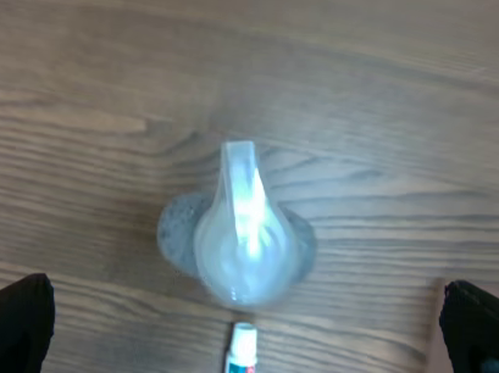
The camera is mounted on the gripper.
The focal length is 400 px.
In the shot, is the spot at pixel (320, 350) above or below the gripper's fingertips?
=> In the shot, the spot at pixel (320, 350) is below the gripper's fingertips.
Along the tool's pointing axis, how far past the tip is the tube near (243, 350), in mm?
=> Roughly 111 mm ahead of the tips.
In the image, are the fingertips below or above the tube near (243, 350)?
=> In the image, the fingertips are above the tube near (243, 350).
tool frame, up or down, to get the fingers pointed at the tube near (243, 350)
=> Move down.
